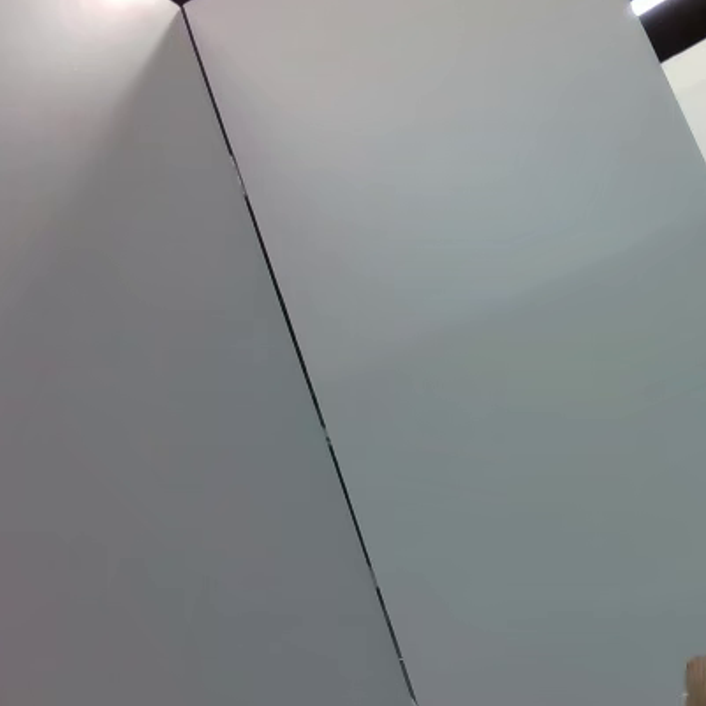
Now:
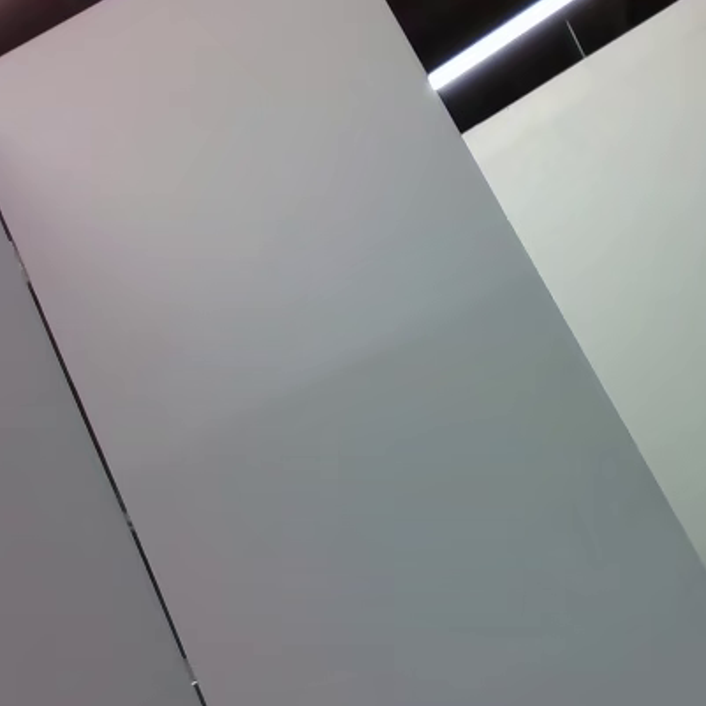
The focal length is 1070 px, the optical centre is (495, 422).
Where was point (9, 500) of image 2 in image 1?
[223, 400]
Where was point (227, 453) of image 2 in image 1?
[417, 372]
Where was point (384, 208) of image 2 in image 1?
[584, 141]
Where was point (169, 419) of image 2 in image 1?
[366, 336]
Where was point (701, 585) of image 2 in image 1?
out of view
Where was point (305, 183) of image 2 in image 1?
[508, 113]
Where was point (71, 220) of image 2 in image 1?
[287, 141]
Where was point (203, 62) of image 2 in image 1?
out of view
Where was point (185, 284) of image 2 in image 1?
[388, 207]
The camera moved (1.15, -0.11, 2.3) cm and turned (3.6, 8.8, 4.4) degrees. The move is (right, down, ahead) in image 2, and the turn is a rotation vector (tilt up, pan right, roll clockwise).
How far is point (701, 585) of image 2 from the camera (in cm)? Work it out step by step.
Match in image 1: out of view, so can't triangulate
Depth ≈ 82.1 cm
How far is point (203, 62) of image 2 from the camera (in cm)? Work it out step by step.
Match in image 1: out of view, so can't triangulate
Depth ≈ 101.9 cm
